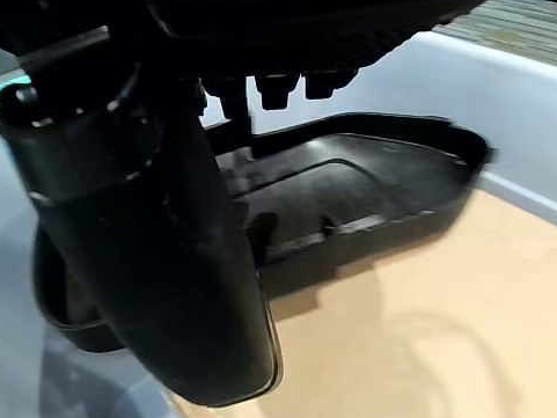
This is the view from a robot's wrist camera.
What depth does the camera see the point at <339, 309> at? Answer: 22.4 centimeters
Verify: the point at <332, 321> has smaller depth from the camera than the point at <103, 310>. Answer: No
Tell me if the point at <212, 217> is farther away than the point at <395, 276>. Answer: No
farther from camera: the point at <332, 243> or the point at <363, 308>? Answer: The point at <363, 308>
